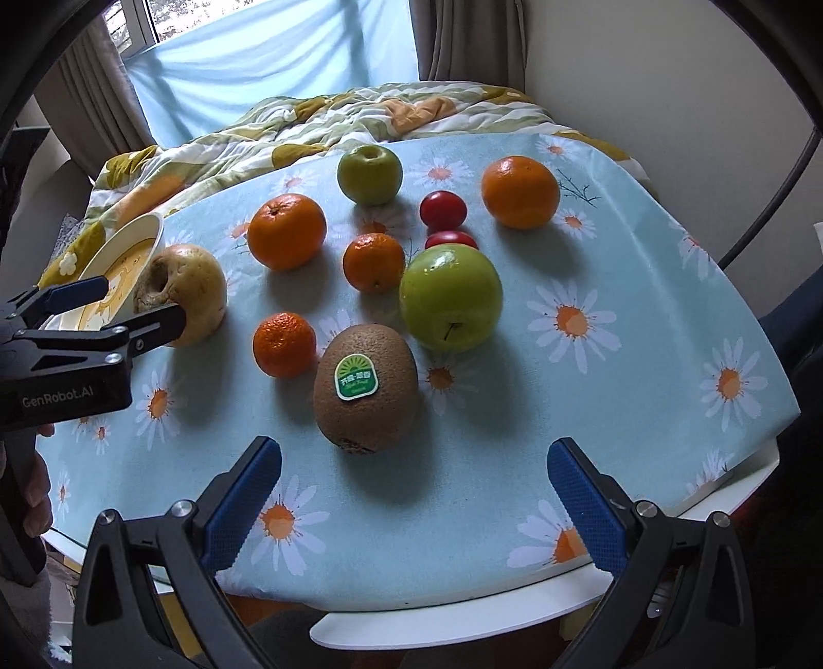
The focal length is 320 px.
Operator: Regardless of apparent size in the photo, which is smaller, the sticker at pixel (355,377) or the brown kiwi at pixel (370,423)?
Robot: sticker
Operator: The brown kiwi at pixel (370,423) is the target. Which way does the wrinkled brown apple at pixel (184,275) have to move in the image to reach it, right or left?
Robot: right
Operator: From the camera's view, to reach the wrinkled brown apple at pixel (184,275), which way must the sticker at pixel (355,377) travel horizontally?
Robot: left
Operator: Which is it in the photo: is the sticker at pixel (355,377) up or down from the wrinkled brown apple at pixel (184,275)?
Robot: down
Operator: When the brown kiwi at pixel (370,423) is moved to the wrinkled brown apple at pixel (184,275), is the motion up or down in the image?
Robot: up
